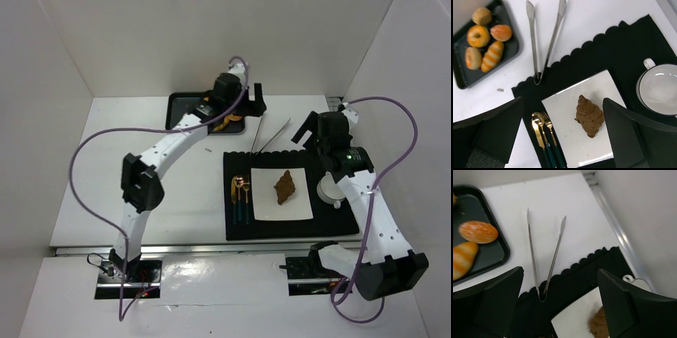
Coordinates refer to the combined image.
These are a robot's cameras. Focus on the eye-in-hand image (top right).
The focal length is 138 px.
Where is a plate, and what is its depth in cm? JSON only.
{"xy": [563, 99], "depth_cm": 39.7}
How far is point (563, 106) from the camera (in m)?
0.397
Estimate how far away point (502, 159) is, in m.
0.103
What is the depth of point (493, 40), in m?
0.521
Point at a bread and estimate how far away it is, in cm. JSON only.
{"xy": [589, 115], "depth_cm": 31.6}
